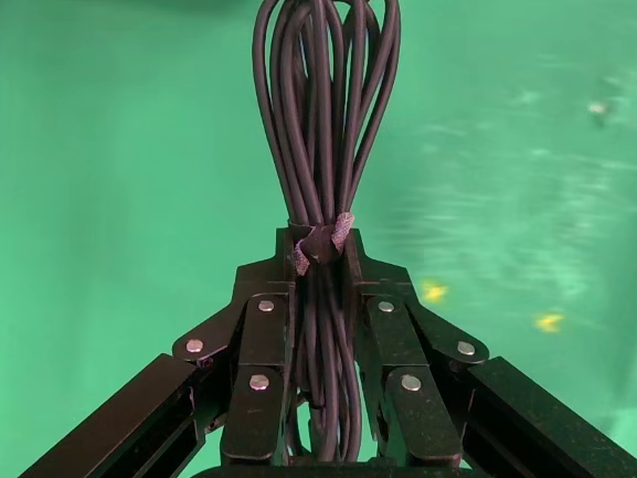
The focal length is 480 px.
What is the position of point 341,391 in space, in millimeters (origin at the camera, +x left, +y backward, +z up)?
(-7, -153, -48)

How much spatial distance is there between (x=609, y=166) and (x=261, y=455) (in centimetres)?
24.3

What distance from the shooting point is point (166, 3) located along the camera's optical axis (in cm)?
27.4

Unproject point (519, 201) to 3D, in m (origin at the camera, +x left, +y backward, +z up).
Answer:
(-0.106, -0.261, 0.020)

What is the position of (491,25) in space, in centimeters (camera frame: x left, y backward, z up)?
(-8.7, -24.7, 10.8)

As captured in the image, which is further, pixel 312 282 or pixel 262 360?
pixel 312 282

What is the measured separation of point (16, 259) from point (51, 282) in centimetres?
3.1

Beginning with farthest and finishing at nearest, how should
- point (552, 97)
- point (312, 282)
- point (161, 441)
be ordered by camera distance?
point (552, 97) > point (312, 282) > point (161, 441)

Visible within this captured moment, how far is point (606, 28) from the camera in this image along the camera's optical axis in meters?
0.239

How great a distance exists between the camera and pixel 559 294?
0.267m

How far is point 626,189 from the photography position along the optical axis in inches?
9.88

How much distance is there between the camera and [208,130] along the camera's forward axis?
11.18 inches

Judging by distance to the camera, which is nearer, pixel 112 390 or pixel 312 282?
pixel 312 282

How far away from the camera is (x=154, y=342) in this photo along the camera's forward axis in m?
0.318

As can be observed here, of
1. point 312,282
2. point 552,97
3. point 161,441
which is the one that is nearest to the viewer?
point 161,441

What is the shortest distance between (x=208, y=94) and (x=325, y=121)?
0.525ft

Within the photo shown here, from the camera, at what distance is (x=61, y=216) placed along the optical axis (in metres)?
0.313

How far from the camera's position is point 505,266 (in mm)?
269

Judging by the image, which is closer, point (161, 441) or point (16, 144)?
point (161, 441)

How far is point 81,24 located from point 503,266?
28.9 centimetres

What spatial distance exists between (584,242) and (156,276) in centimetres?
25.1

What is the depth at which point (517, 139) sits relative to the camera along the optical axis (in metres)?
0.255

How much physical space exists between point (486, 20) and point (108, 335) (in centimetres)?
30.0
